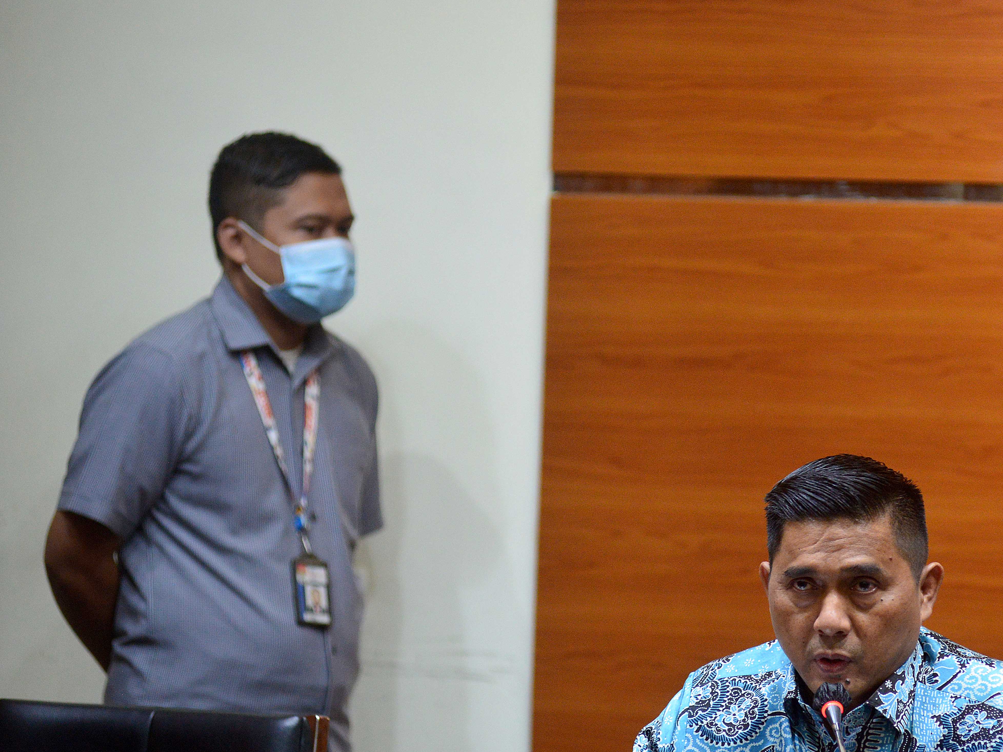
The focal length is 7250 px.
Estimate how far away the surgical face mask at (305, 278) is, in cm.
955.0
